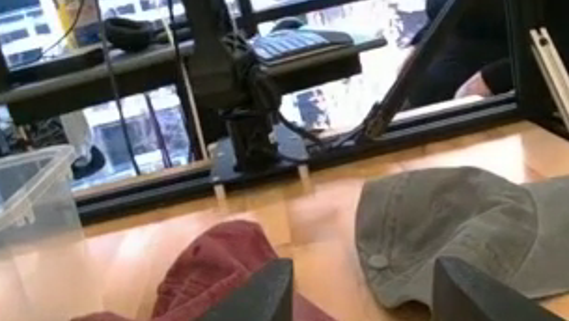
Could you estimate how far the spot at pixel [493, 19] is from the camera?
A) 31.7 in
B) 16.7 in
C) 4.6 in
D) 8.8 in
A)
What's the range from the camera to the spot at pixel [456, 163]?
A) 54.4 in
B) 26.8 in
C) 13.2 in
B)
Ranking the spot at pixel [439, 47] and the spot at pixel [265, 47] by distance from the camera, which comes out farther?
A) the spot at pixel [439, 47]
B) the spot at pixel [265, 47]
B)
